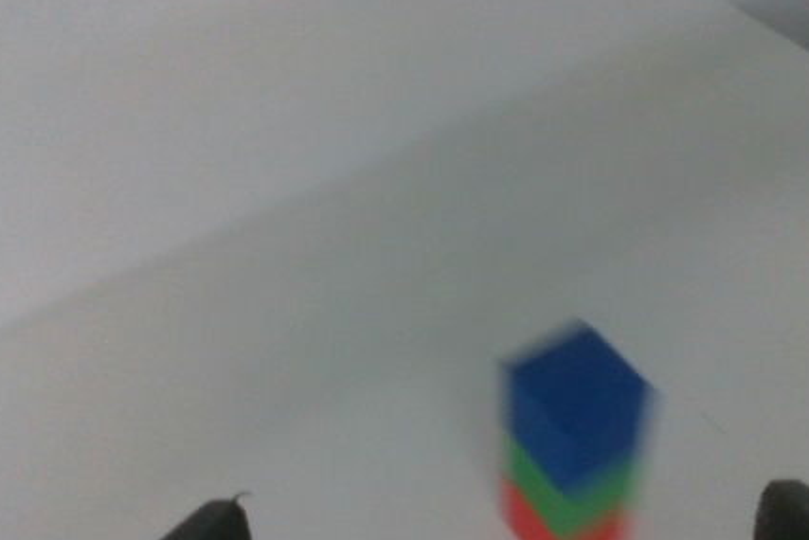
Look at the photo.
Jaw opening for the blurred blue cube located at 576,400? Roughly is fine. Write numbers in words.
Seven centimetres.
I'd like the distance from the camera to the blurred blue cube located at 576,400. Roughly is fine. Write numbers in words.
Thirty-nine centimetres.
